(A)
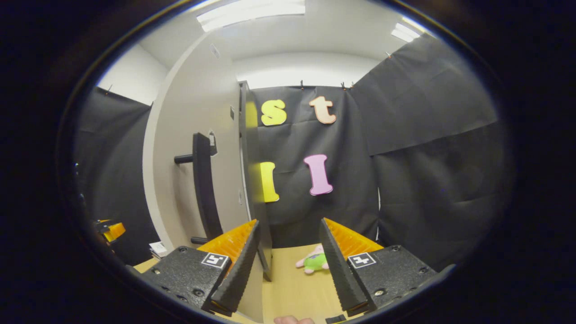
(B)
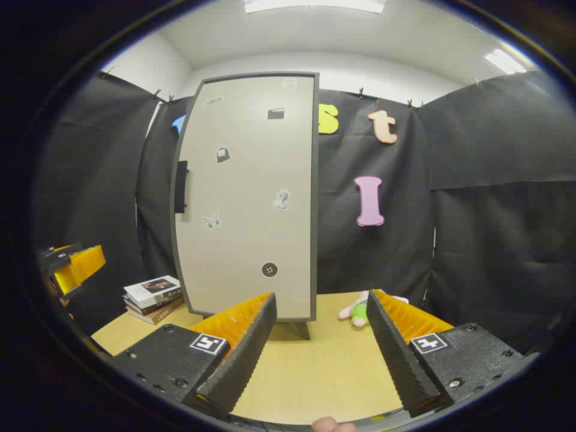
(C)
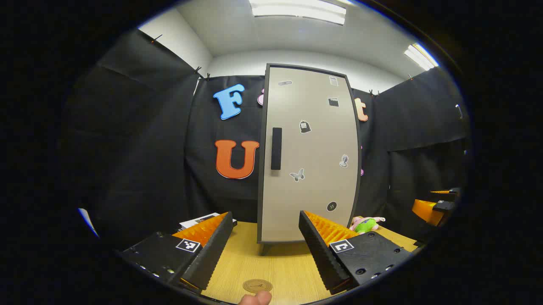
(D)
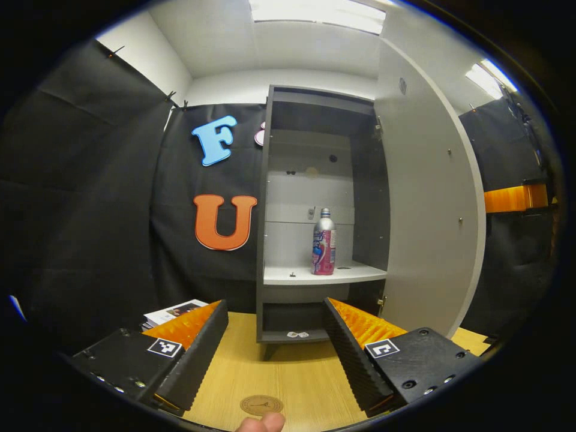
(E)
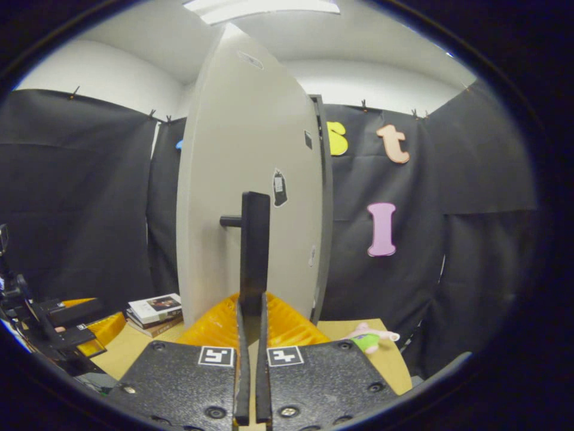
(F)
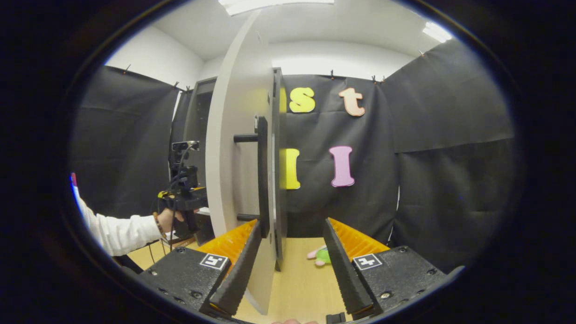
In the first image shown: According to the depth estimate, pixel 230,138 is 35.6 centimetres from the camera.
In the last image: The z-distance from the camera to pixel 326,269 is 50.5 centimetres.
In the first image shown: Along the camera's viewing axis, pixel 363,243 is 8.5 centimetres out.
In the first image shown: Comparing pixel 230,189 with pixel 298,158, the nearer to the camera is pixel 230,189.
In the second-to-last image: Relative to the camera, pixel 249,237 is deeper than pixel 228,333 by 3.9 centimetres.
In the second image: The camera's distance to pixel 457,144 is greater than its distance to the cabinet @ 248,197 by 23.9 centimetres.
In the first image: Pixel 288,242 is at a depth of 87.3 centimetres.
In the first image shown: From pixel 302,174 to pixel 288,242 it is 54.7 centimetres.
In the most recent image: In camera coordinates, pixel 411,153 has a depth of 70.2 centimetres.
